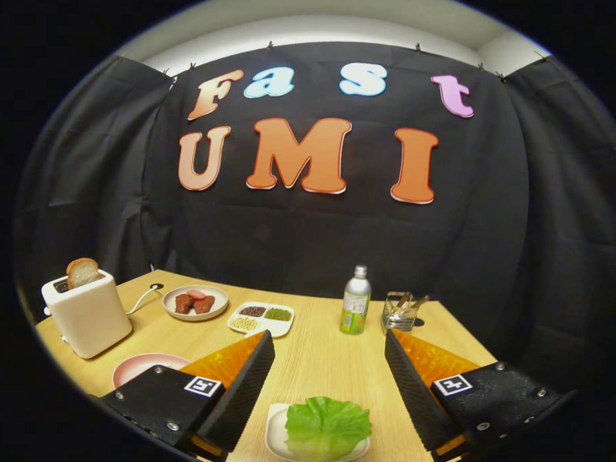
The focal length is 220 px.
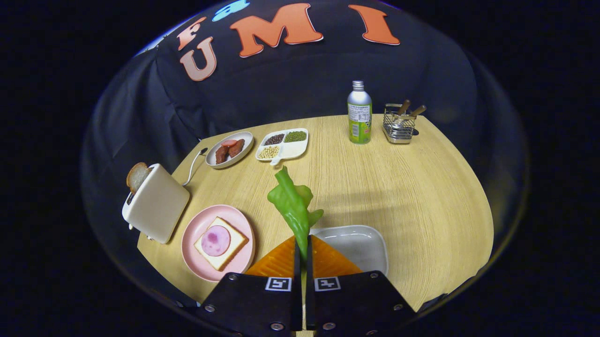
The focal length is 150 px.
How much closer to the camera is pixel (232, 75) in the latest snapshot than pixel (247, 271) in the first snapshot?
0.329 metres

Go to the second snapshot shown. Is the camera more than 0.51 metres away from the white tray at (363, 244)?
No

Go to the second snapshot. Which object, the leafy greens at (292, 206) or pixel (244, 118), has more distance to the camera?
Pixel (244, 118)

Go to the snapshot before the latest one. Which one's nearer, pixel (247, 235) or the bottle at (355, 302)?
The bottle at (355, 302)

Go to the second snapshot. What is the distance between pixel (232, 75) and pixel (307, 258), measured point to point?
0.847 metres

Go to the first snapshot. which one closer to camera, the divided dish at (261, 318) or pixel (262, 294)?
The divided dish at (261, 318)

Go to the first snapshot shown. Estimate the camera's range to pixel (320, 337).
0.444 metres

